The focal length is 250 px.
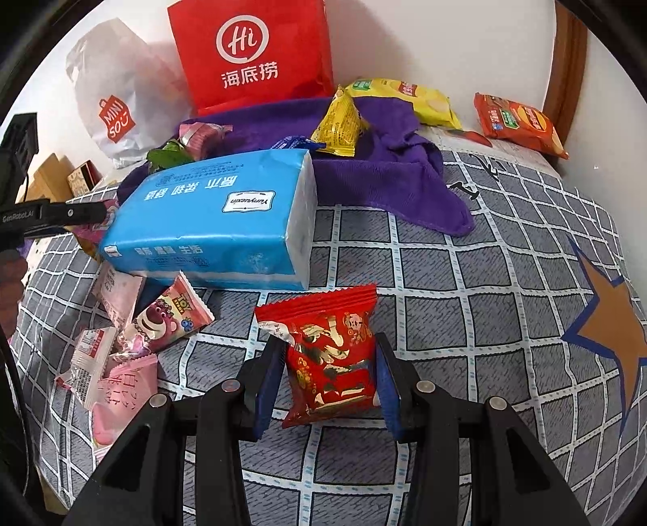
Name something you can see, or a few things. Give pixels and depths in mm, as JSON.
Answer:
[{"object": "long yellow crisp bag", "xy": [404, 96], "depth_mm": 288}, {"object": "orange-red crisp bag", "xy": [517, 123], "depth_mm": 268}, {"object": "pink bear", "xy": [161, 323], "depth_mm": 129}]

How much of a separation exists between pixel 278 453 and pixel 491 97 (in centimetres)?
54.5

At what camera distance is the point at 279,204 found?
0.391 feet

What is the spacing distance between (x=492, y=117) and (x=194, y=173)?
16.92 inches

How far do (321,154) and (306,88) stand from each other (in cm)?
15.7

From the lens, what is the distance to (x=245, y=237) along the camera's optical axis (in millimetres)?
112

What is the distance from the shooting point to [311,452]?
0.319 feet

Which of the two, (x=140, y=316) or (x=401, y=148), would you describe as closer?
(x=140, y=316)

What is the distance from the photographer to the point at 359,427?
0.108 meters

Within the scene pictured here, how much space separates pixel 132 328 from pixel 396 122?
1.031 ft

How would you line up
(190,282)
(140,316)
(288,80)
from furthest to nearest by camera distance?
(288,80) > (190,282) > (140,316)

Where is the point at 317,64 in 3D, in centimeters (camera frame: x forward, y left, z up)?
(25.0, 1.5, 28.8)

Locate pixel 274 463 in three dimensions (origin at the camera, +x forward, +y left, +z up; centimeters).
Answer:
(9.2, 2.5, -8.9)

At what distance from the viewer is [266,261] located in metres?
0.124

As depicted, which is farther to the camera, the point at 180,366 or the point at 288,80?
the point at 288,80

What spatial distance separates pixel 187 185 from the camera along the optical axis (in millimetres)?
136

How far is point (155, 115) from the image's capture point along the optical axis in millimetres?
282

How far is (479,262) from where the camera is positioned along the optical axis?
0.503ft
